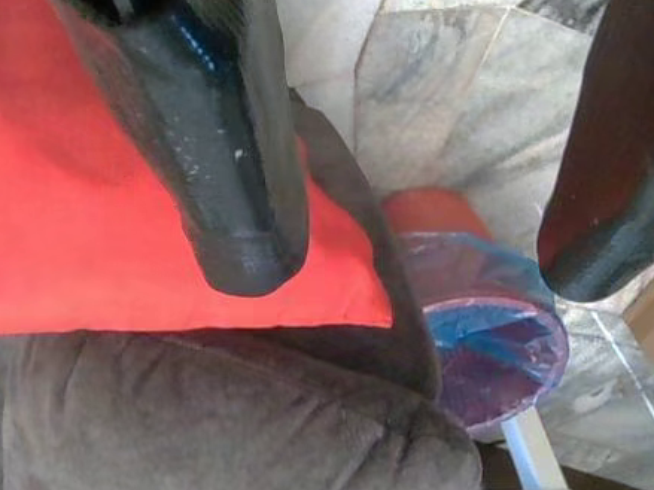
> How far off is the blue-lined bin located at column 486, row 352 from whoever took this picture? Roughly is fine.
Somewhere near 76 cm.
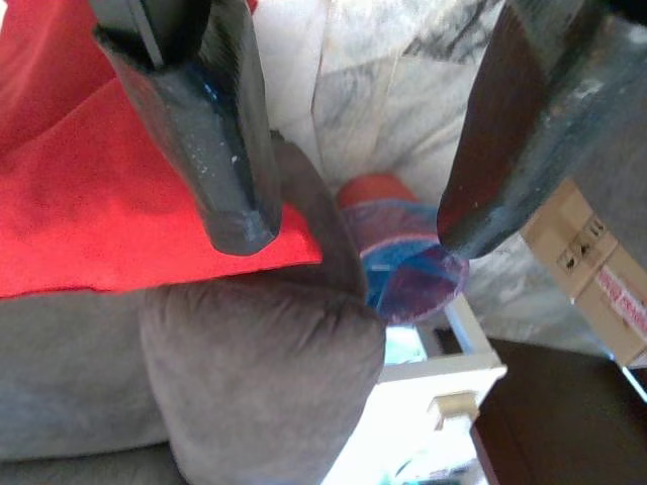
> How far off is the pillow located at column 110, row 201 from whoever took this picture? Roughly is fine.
Somewhere near 32 cm.
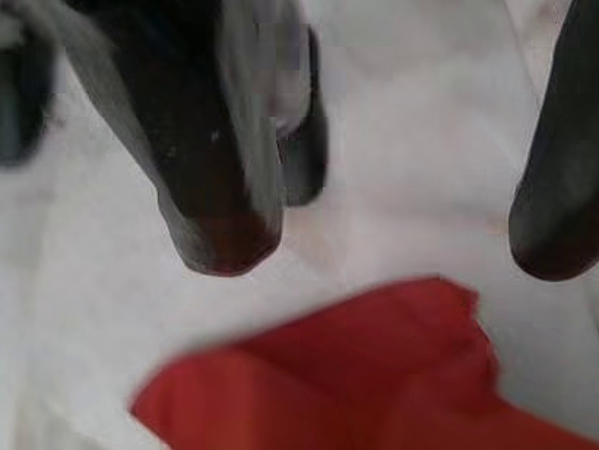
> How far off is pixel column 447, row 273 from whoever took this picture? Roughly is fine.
Somewhere near 61 cm.
